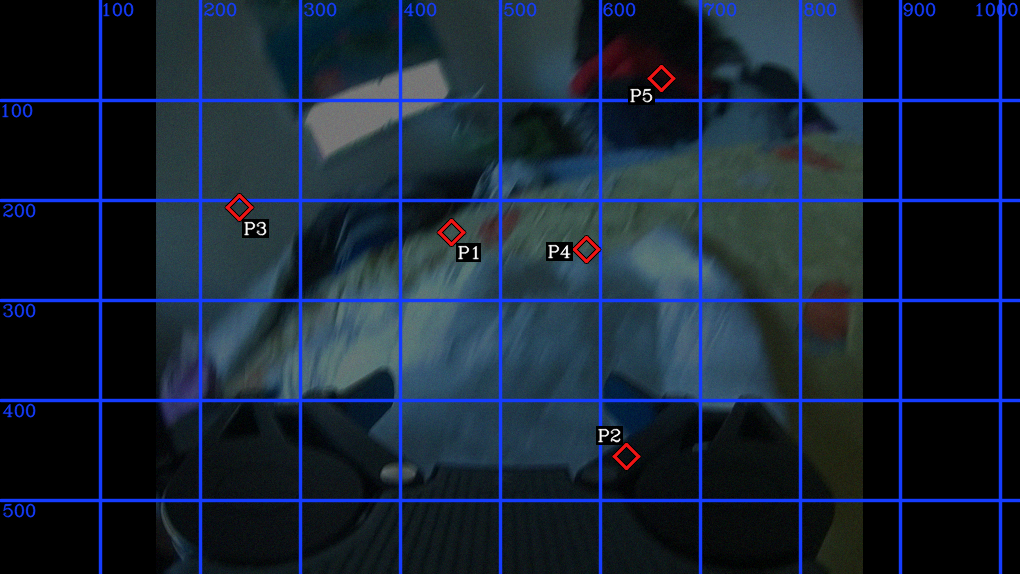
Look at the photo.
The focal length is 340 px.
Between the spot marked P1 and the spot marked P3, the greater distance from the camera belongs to the spot marked P3.
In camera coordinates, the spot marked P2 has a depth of 6.2 cm.
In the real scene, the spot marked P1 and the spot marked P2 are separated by 66.1 cm, point to point.
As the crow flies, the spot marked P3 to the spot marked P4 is 206.4 cm.
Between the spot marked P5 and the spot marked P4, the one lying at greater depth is the spot marked P5.
